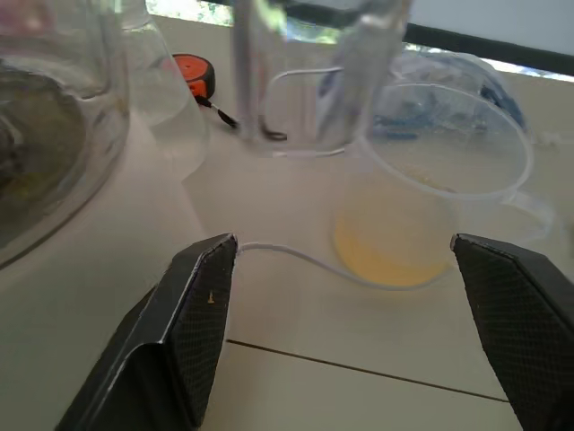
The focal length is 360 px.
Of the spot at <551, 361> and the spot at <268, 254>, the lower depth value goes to the spot at <551, 361>.
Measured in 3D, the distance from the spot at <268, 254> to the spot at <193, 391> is 8 inches.
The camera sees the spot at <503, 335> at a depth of 3 inches.
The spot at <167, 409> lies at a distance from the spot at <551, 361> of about 3 inches.
